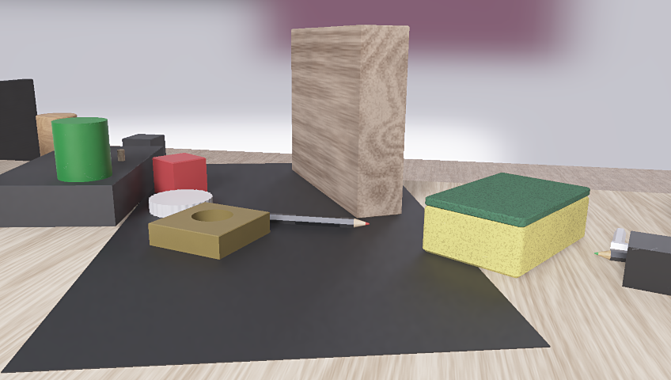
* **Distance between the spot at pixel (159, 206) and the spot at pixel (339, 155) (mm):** 161
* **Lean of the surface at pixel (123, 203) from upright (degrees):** 0
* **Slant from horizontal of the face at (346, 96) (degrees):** 90
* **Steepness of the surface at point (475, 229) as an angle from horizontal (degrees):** 90
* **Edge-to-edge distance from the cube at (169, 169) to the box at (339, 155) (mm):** 107
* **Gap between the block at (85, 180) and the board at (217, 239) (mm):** 54
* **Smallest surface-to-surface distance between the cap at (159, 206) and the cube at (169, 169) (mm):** 4
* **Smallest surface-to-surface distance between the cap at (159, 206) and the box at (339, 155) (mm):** 109
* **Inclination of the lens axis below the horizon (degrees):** 14
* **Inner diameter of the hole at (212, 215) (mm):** 31
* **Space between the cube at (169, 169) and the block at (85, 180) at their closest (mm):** 6
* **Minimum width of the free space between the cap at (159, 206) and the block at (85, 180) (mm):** 16
